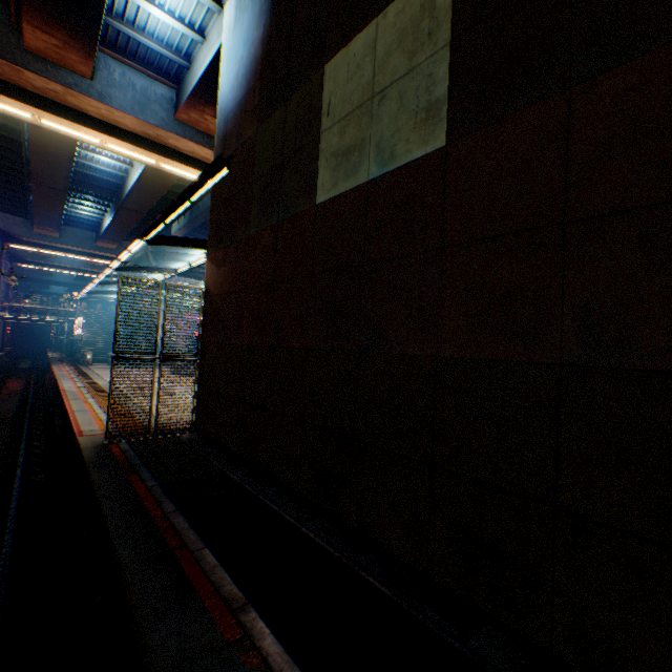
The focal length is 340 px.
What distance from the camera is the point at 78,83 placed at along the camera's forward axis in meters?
14.0

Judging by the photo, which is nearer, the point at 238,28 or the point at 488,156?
the point at 488,156

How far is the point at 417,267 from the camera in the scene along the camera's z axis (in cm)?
501

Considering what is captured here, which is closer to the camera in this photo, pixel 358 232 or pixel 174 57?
pixel 358 232

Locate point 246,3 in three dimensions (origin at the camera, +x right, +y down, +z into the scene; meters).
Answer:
(-2.84, -10.51, 10.62)

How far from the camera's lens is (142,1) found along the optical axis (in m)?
12.1

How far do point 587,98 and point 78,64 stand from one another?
18502 millimetres

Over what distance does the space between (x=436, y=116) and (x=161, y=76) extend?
17.0 metres

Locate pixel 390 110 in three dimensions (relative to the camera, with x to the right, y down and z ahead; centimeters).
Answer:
(91, -379, 565)

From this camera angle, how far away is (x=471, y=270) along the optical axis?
172 inches

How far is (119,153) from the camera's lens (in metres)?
17.3

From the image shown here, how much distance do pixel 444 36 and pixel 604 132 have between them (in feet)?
9.87

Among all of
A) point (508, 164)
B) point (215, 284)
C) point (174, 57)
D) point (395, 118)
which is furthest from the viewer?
point (174, 57)

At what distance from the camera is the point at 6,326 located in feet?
153

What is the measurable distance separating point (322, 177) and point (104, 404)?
14.1 meters

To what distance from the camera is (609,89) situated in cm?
340

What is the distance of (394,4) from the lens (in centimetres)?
575

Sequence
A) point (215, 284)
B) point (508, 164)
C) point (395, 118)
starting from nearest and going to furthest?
1. point (508, 164)
2. point (395, 118)
3. point (215, 284)

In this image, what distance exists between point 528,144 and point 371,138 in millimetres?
2874

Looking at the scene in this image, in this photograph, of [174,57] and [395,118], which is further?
[174,57]

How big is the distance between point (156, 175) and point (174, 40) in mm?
10066

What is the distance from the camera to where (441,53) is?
16.3 ft

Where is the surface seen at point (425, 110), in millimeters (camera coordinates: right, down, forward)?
(1361, -3414, 5094)
